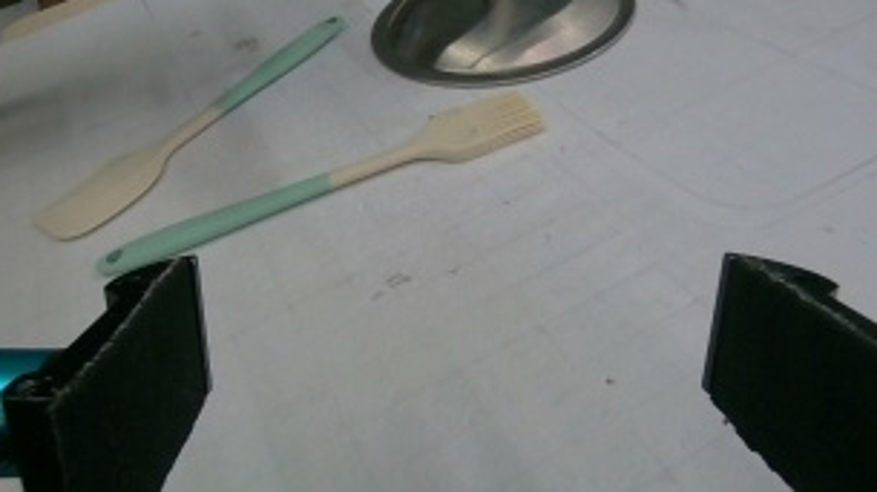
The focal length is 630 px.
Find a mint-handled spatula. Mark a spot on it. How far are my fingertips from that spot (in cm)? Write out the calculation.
Where the fingertips would meet: at (440, 311), depth ≈ 11.2 cm
Mint-handled spatula: at (102, 199), depth ≈ 30.6 cm
Ahead = object depth - fingertip depth = 30.6 - 11.2 = 19.4 cm
Right of the fingertips ≈ -15.0 cm
Down from the fingertips ≈ -4.0 cm
Total distance = √(ahead² + right² + down²) = √(19.4² + (-15.0)² + (-4.0)²) = 24.8 cm
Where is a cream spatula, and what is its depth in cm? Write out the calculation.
Pixel: (498, 119)
Edge pixels: (114, 250), (537, 109)
Size in the image = √((537 - 114)² + (250 - 109)²) = 446 px
Physical size ≈ 19.6 cm
Distance from the camera = focal length × physical size / size in the image = 630 × 19.6 / 446 = 27.7 cm
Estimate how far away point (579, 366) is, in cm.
19.4
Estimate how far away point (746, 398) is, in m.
0.092
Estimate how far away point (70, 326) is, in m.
0.252
